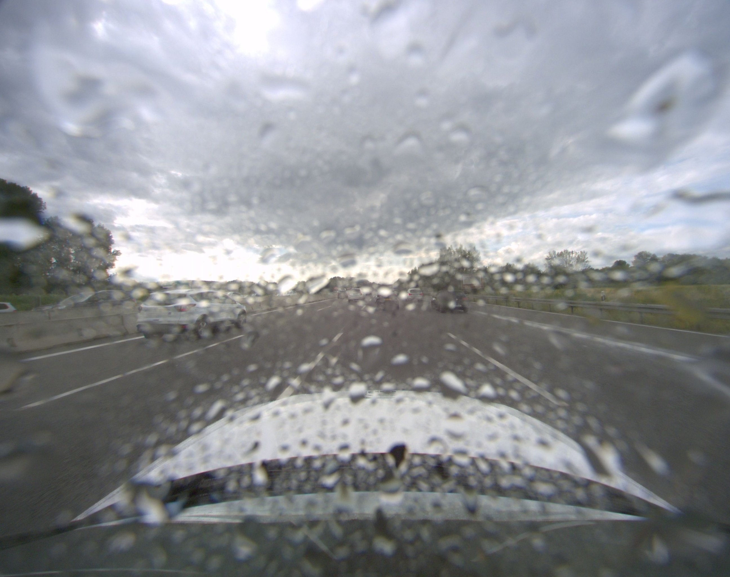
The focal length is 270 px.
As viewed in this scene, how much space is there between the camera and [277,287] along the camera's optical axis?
77.4m

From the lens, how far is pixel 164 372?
5193mm

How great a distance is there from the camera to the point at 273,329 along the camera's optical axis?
419 inches

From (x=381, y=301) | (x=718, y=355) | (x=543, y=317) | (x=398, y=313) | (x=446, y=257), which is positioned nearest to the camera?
(x=718, y=355)

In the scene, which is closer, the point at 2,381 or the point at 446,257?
the point at 2,381

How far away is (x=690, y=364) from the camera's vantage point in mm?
4946

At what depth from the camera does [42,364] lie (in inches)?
236

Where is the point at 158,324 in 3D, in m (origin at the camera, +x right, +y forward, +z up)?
(-5.84, 7.53, -1.01)

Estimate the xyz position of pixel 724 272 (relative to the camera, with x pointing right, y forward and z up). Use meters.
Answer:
(103.49, 79.67, 4.30)

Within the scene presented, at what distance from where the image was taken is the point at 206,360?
605 centimetres

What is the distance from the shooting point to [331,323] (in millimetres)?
12432

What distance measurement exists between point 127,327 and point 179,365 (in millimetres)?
2076

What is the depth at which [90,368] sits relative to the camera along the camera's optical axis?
5716 mm

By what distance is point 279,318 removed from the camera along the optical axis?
1492 centimetres

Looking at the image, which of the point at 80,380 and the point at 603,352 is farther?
the point at 603,352

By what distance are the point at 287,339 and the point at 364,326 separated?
348cm

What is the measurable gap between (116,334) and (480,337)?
9.48m

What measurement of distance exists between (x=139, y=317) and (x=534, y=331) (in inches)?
452

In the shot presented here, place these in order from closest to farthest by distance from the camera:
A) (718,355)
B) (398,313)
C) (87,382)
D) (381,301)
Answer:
(87,382) → (718,355) → (398,313) → (381,301)

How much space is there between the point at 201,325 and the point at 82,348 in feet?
9.61

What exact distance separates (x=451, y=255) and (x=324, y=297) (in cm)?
2522

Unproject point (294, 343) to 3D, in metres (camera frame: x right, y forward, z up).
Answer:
(-2.15, 7.78, -1.60)

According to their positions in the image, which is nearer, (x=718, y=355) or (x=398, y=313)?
(x=718, y=355)
